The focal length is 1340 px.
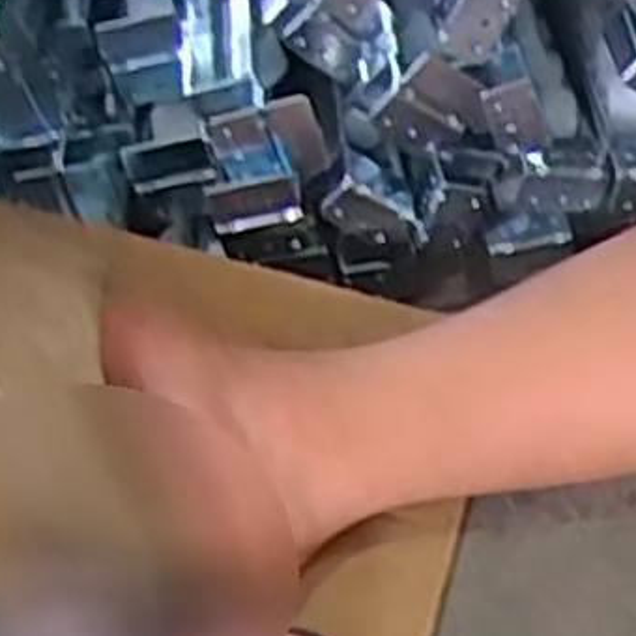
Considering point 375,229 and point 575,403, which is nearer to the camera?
point 575,403

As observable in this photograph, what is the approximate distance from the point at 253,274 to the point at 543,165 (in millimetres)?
158

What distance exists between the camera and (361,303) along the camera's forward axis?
66.8 centimetres

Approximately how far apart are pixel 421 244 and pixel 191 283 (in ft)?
0.453

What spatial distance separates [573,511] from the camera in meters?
0.617

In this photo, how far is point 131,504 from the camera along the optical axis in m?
0.595

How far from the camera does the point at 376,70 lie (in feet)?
2.296

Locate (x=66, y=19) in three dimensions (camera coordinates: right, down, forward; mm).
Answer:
(-143, -171, 782)

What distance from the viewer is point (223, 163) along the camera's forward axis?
68.9 centimetres

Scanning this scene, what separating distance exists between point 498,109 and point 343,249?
0.383 ft

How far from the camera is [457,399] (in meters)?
0.593

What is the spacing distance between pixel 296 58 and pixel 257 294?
0.437 ft

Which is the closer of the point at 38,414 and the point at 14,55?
the point at 38,414

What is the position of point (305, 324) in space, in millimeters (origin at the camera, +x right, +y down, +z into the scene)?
(-6, 3, 647)

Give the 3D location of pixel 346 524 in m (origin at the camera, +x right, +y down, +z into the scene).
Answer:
(0.013, 0.095, 0.614)

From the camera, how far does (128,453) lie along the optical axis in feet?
1.932

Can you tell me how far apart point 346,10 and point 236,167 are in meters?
0.097

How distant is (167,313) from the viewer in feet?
2.052

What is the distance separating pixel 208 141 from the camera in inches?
27.64

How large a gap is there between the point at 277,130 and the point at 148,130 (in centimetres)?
12.4
